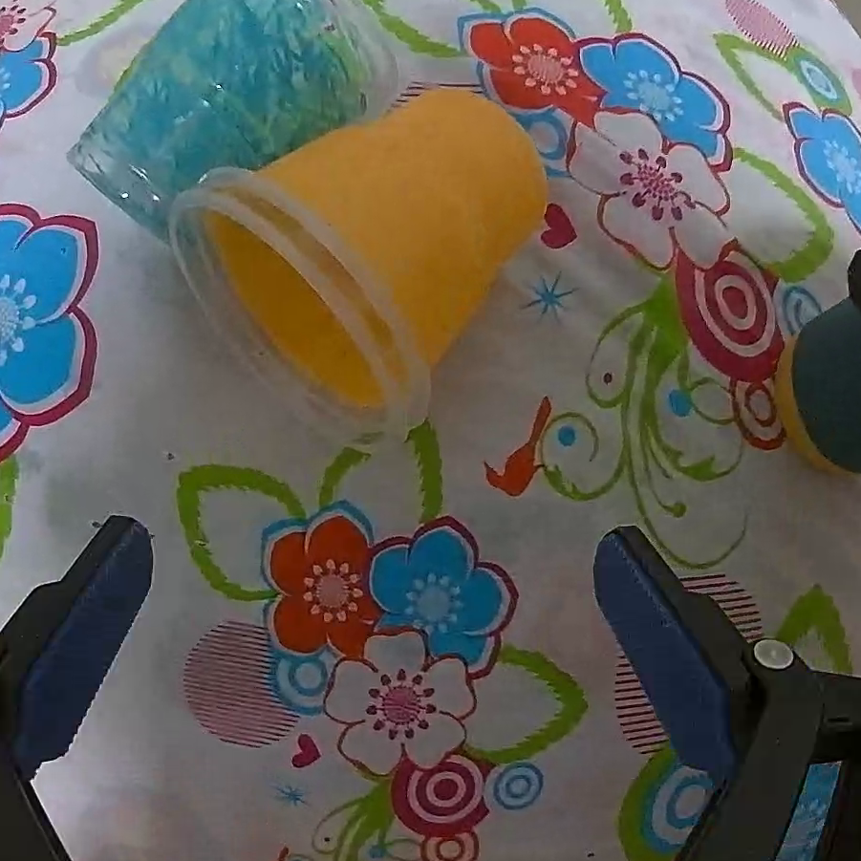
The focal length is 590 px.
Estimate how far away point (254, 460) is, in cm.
16.4
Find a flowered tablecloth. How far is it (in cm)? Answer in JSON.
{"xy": [383, 593], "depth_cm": 15.3}
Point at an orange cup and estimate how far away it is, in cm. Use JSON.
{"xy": [364, 259], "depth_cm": 10.8}
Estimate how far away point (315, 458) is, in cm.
16.5
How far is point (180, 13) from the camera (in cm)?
14.0
